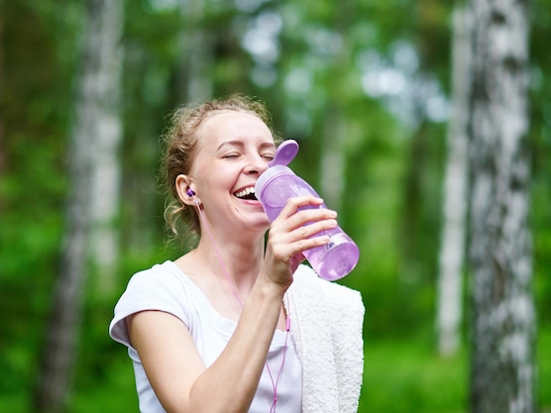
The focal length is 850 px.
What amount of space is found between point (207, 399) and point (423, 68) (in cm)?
1931

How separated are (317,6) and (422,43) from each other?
267 cm

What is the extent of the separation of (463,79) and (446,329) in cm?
456

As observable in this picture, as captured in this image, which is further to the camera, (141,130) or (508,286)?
(141,130)

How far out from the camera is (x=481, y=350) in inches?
202

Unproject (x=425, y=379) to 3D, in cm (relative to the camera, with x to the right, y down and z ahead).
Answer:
(196, 227, 1112)

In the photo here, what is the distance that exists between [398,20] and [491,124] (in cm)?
1640

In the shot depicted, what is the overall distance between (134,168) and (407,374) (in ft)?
54.4

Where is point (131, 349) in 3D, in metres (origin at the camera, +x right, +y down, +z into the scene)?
(-0.37, 0.37, 2.19)

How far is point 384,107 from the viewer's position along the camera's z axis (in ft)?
77.6

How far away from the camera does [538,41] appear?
585 inches

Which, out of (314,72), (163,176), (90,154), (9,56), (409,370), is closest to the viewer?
(163,176)

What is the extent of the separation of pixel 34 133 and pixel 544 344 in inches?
418

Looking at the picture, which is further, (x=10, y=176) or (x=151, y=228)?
(x=151, y=228)

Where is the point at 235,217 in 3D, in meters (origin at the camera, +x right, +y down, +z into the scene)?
(-0.10, 0.03, 2.22)

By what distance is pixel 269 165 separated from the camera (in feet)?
7.00

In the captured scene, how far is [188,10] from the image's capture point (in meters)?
18.6

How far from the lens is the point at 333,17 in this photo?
20436 mm

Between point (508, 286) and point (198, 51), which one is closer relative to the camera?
point (508, 286)

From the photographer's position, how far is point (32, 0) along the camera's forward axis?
17619mm

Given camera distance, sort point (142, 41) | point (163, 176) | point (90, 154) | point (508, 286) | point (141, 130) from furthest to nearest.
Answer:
point (141, 130)
point (142, 41)
point (90, 154)
point (508, 286)
point (163, 176)

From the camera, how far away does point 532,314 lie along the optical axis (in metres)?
5.30

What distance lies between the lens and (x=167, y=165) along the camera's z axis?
2.56 metres
